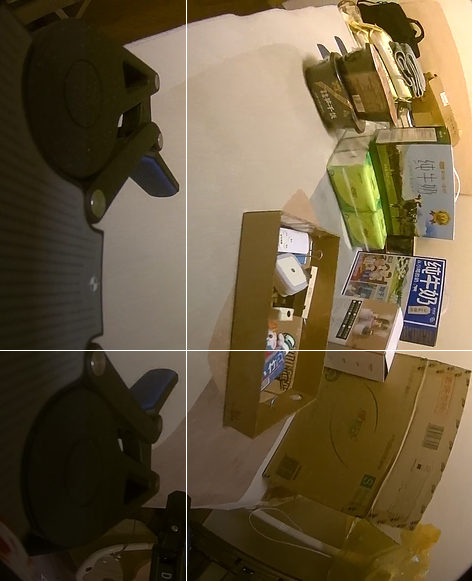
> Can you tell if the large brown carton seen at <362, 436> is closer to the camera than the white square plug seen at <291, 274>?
No.
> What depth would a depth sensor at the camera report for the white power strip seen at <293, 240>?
Depth: 0.439 metres.
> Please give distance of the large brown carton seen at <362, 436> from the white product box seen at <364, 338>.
About 0.226 metres.
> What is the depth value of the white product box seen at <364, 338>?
Maybe 0.501 metres.
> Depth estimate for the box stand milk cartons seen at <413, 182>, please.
The box stand milk cartons seen at <413, 182> sit about 0.508 metres away.
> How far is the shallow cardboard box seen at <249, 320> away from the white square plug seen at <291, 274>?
approx 0.101 metres
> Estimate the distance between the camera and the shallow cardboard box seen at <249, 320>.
About 0.364 metres.
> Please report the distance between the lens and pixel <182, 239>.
Somewhere near 0.310 metres.
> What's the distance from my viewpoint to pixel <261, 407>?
It's roughly 0.460 metres from the lens.
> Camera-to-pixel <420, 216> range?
0.562 metres from the camera.
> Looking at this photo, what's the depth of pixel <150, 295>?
It's roughly 0.288 metres from the lens.
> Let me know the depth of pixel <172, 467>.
It's 0.331 metres away.
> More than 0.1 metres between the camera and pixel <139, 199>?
Yes.
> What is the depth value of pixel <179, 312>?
Depth: 0.319 metres.
